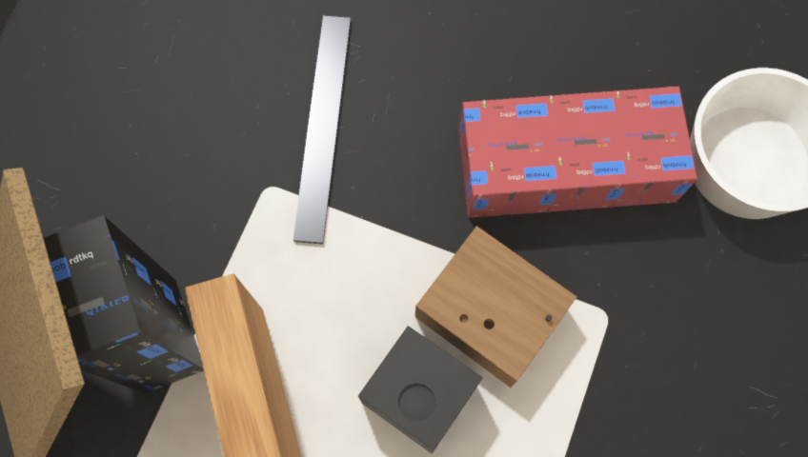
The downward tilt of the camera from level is 73 degrees.
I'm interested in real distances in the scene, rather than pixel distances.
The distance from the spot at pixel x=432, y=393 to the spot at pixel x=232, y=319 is 15.2cm.
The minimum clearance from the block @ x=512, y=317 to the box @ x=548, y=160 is 2.0cm.
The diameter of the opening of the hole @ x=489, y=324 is 0.8cm.
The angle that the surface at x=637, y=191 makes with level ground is 90 degrees.
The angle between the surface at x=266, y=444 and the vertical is 90 degrees.
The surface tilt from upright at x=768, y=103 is 11 degrees.
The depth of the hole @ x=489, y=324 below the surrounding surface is 1.1cm.
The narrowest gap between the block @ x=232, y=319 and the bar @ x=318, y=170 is 6.0cm.
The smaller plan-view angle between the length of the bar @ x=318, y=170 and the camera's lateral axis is 85 degrees.
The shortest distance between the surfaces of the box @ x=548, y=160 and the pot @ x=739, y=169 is 0.6cm.
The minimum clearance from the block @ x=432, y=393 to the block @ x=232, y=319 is 5.5cm.
